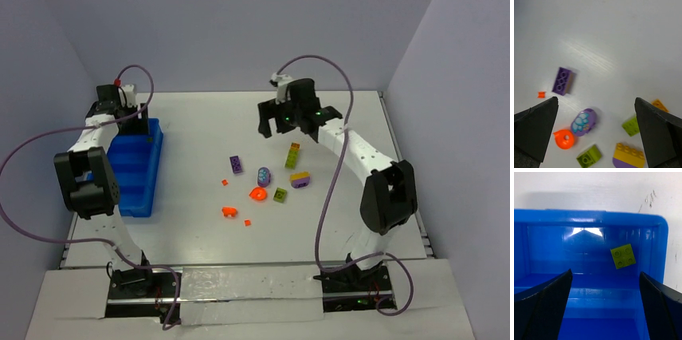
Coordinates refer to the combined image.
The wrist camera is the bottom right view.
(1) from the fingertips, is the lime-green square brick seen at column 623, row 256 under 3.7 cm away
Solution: no
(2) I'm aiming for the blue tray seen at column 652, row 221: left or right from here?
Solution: Right.
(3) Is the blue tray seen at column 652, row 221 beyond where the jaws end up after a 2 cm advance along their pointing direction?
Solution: yes
